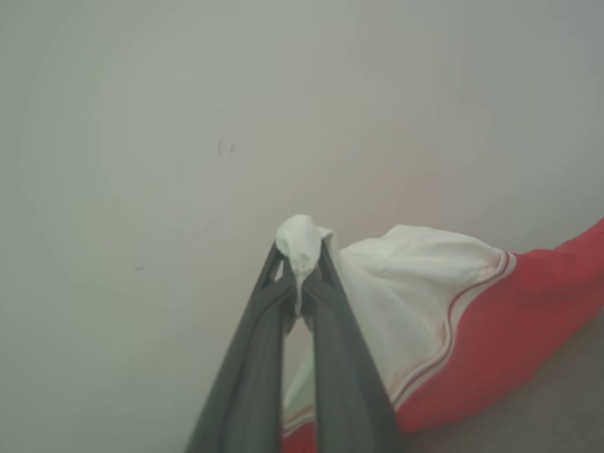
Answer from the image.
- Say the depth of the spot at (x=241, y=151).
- The distance from the camera to the spot at (x=241, y=151) is 312 millimetres.
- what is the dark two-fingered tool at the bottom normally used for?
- gripping and picking things up
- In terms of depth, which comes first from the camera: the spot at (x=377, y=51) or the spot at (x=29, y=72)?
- Weighing the spot at (x=377, y=51) against the spot at (x=29, y=72) for camera distance, the nearer is the spot at (x=29, y=72).
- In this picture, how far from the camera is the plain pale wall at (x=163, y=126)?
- Seen from the camera, the plain pale wall at (x=163, y=126) lies at a depth of 287 millimetres.
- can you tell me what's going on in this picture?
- a dark two-fingered gripper is pinching a white and red piece of fabric in front of a plain pale background.
